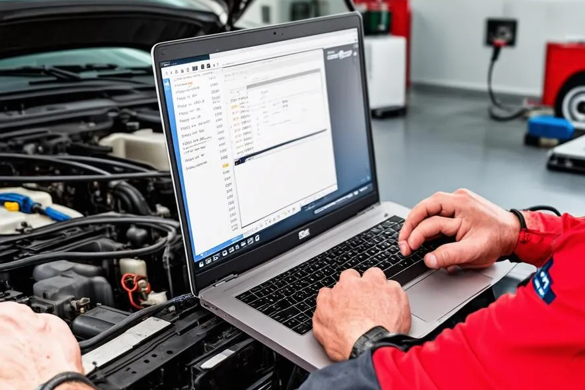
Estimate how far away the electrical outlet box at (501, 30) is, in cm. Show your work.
Edges: (484, 31), (517, 31)
Real size ≈ 23.9 cm
Size in the image = 517 - 484 = 33 px
Focal length ≈ 640 px
Distance = focal length · real size / size in the image = 640 · 23.9 / 33 = 463.5 cm
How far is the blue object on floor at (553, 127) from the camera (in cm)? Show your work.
Edges: (526, 124), (574, 130)
Real size ≈ 24.7 cm
Size in the image = √((574 - 526)² + (130 - 124)²) = 48 px
Distance = focal length · real size / size in the image = 640 · 24.7 / 48 = 329.3 cm
